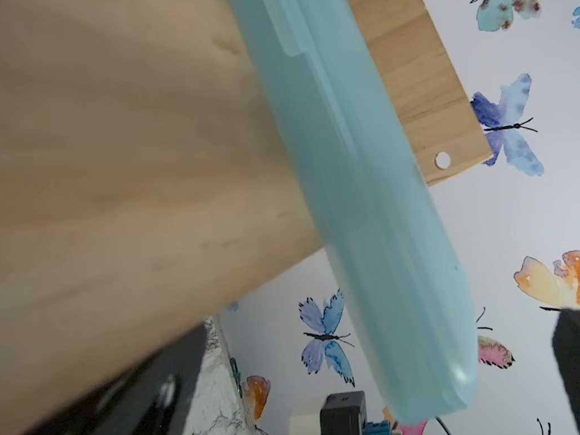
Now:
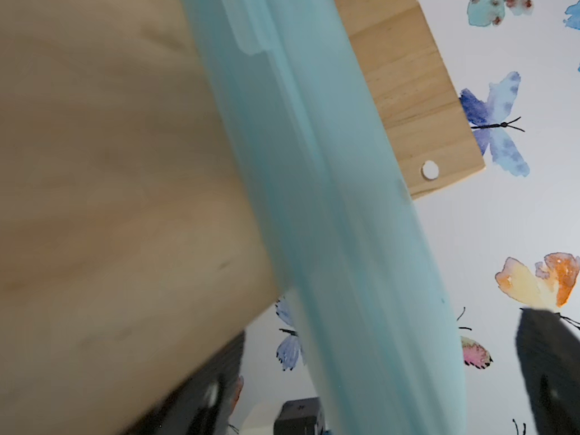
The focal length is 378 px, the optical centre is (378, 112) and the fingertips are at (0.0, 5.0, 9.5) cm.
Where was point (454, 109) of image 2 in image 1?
[463, 104]
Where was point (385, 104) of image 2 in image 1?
[400, 102]
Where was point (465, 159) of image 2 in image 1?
[474, 148]
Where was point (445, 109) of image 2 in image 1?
[454, 104]
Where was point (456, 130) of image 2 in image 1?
[465, 122]
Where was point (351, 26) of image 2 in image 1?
[368, 33]
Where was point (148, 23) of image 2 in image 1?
[215, 34]
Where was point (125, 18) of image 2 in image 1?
[201, 32]
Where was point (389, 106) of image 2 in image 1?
[403, 104]
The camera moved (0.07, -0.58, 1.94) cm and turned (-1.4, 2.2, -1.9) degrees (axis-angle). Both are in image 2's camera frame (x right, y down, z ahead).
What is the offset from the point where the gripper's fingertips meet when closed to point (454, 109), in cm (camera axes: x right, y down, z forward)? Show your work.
Same point in image 1: (463, 104)
Lens distortion: small
Corrected for the turn = (463, 104) rotated by (1.4, -2.2, 1.9) degrees = (448, 97)
Shift in y = 97 - 109 = -12 px
Pixels from centre = 97 - 112 = -15 px
Depth = (focal length * move down - pixels from centre * move ahead) / shift = (378 * (-0.58) - (-15) * 1.94) / (-12) = (-219.24 - (-29.1)) / (-12) = -190.14 / (-12) = 15.8 cm
Right of the camera = (x - centre x) * depth / focal length = (454 - 378) * 15.8 / 378 = 3.2 cm
Down from the camera = (y - centre y) * depth / focal length = (109 - 112) * 15.8 / 378 = -0.1 cm
From the fingertips = (right, down, depth) - fingertips = (3.2, -0.1, 15.8) - (0.0, 5.0, 9.5) = (3.2, -5.1, 6.3) cm
Is that point where the fingertips would close? no
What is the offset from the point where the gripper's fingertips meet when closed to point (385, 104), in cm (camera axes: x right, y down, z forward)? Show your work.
Same point in image 1: (400, 102)
Lens distortion: small
Corrected for the turn = (400, 102) rotated by (1.4, -2.2, 1.9) degrees = (386, 93)
Shift in y = 93 - 104 = -11 px
Pixels from centre = 93 - 112 = -19 px
Depth = (focal length * move down - pixels from centre * move ahead) / shift = (378 * (-0.58) - (-19) * 1.94) / (-11) = (-219.24 - (-36.86)) / (-11) = -182.38 / (-11) = 16.6 cm
Right of the camera = (x - centre x) * depth / focal length = (385 - 378) * 16.6 / 378 = 0.3 cm
Down from the camera = (y - centre y) * depth / focal length = (104 - 112) * 16.6 / 378 = -0.4 cm
From the fingertips = (right, down, depth) - fingertips = (0.3, -0.4, 16.6) - (0.0, 5.0, 9.5) = (0.3, -5.4, 7.1) cm
Is that point where the fingertips would close? no
